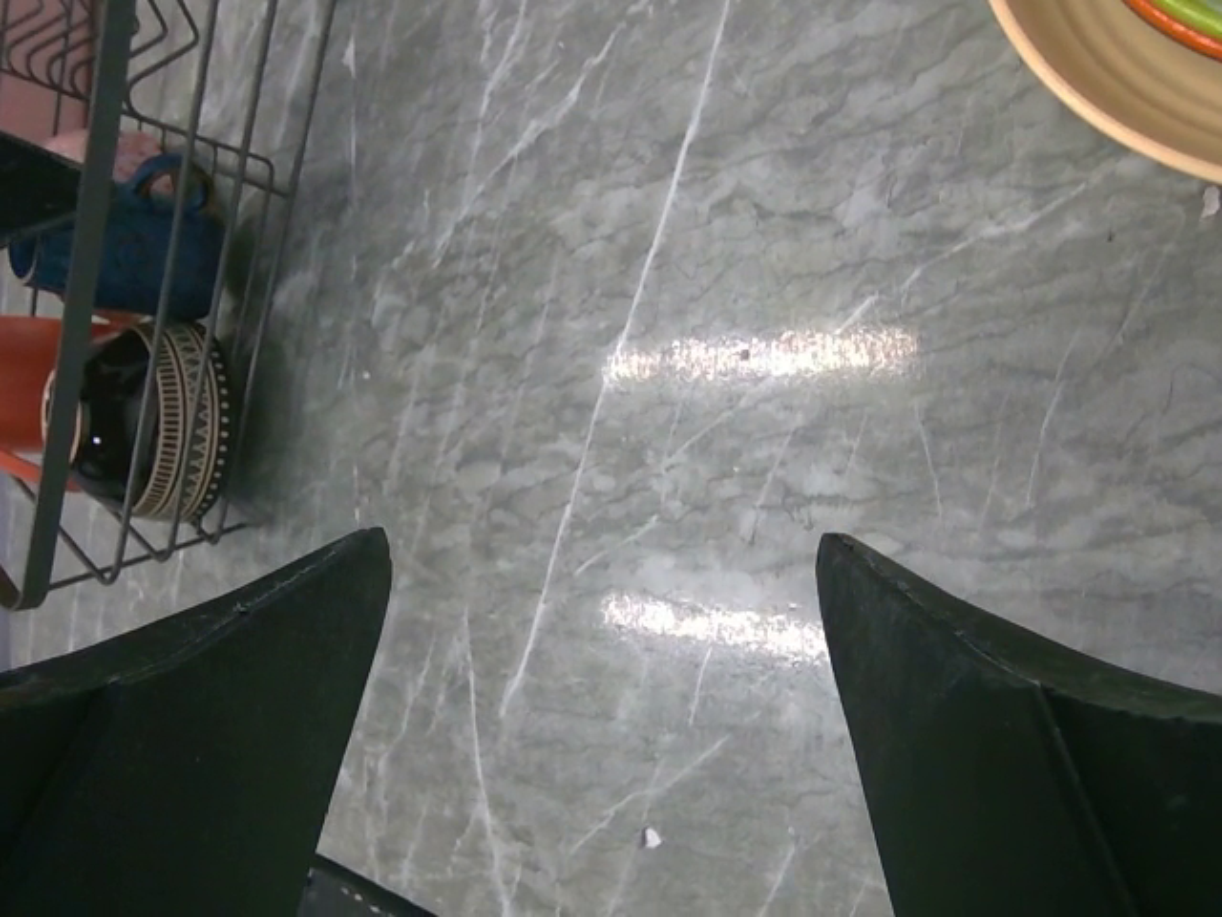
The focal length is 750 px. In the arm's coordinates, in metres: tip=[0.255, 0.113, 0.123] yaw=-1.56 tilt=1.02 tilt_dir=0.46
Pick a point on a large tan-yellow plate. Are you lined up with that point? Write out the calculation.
Large tan-yellow plate: pixel (1148, 90)
Spot straight below the gripper: (817, 511)
Offset right in the picture ≈ 0.089 m
Offset up in the picture ≈ 0.104 m
Picture right, in the arm's axes = (cos(yaw), sin(yaw)) = (cos(-1.56), sin(-1.56)) = (0.011, -1.000)
Picture up, in the arm's axes = (-sin(yaw), cos(yaw)) = (1.000, 0.011)
Move = offset right × picture right + offset up × picture up = 0.089 × (0.011, -1.000) + 0.104 × (1.000, 0.011) = (0.105, -0.088) m
Goal = tip + move = (0.255, 0.113) + (0.105, -0.088) = (0.360, 0.025) m
Length of the move = √(0.105² + (-0.088)²) = 0.137 m
Lined up (within 0.02 m)? 0.137 ≥ 0.02, so no
